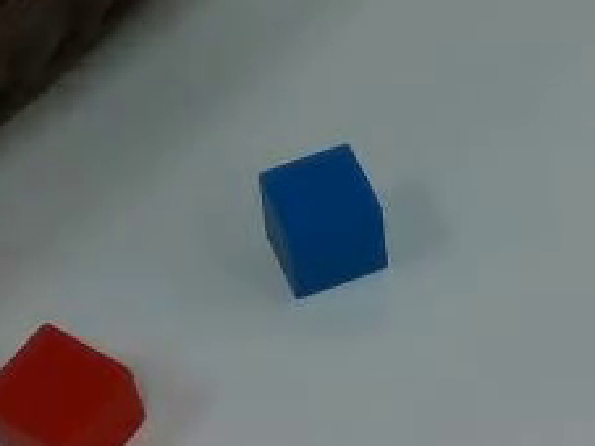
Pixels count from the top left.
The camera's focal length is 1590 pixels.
Is a leftward move in the image the correct choice for getting from the red block located at (58, 407) to the small blue cube located at (321, 205)?
no

If the camera image is displayed rotated a half-turn, which side, right or left, would the red block located at (58, 407) be on relative to the small blue cube located at (321, 205)?
right

With a dark bar growing down from the image's top, would the red block located at (58, 407) stay uncovered longer than the small blue cube located at (321, 205)?
yes

